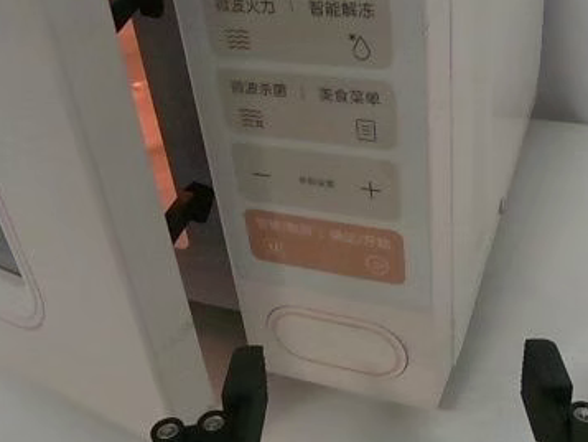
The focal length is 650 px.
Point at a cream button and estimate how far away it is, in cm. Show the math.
Location: (335, 342)
Opposite edges: (269, 325), (406, 357)
Size in pixels = √((406 - 269)² + (357 - 325)²) = 141 px
Real size ≈ 5.6 cm
Distance = focal length × real size / size in pixels = 650 × 5.6 / 141 = 25.8 cm
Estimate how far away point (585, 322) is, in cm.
30.9
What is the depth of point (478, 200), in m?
0.268
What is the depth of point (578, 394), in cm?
27.3
